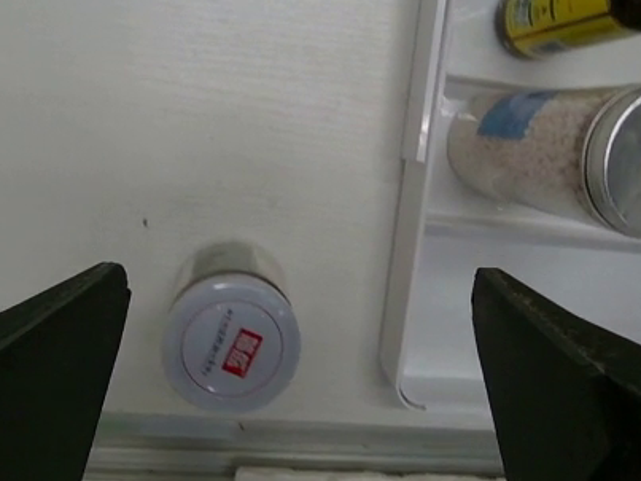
Let me know the depth of the white worktop located at column 61, row 61. about 330 millimeters
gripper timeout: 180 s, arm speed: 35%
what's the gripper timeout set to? the gripper timeout is set to 180 s.
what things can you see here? there's an upright jar with a white lid, a white tray holding a silver-lidded jar and a yellow container, and two dark gripper fingers on a white surface.
Does the short pinkish silver-lidded jar located at column 231, row 343 or the white stepped plastic tray located at column 403, row 300 sit farther from the camera? the white stepped plastic tray
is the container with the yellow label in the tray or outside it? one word in
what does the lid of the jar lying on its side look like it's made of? shiny silver metal
